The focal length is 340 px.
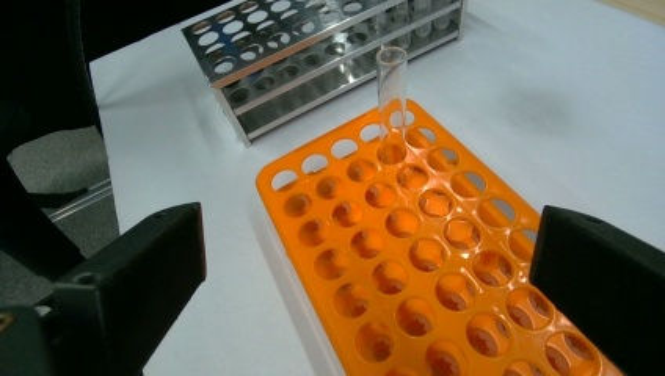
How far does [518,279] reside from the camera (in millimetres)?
161

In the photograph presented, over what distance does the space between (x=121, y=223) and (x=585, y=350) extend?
0.323 meters

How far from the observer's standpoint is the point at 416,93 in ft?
1.031

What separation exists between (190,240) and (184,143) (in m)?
0.277

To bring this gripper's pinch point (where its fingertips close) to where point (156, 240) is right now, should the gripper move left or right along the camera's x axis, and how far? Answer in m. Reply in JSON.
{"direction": "left", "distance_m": 0.046}

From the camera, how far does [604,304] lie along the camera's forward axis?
0.070 metres

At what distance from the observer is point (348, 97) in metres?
0.326

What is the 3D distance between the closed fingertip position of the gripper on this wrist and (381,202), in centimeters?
9.4

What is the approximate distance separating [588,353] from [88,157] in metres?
1.682

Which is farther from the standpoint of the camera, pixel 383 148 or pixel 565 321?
pixel 383 148

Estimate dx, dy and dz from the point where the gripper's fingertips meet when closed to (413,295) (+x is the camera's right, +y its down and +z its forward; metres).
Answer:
(0.030, 0.046, 0.053)

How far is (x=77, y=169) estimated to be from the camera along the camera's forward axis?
1363mm

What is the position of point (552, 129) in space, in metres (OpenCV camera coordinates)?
(0.172, -0.046, 0.264)

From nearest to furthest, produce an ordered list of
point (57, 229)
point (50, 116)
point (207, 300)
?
1. point (207, 300)
2. point (57, 229)
3. point (50, 116)

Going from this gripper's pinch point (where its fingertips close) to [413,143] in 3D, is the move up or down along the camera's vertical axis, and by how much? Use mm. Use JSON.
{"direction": "up", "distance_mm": 36}

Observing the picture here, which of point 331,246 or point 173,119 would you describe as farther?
point 173,119

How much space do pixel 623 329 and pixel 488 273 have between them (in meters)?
0.105

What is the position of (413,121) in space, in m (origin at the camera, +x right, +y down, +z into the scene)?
(0.055, -0.045, 0.230)

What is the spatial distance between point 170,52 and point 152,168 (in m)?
0.196

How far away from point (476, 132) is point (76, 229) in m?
1.371

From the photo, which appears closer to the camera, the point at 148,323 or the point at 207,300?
the point at 148,323

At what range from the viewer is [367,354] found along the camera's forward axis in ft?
0.511

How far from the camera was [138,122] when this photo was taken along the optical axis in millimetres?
363

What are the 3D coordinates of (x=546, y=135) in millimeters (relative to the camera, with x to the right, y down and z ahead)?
(166, -41, 262)

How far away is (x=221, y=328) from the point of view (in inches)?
8.78

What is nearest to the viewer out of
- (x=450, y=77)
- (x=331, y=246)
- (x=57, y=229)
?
(x=331, y=246)

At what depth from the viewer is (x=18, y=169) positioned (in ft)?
4.709
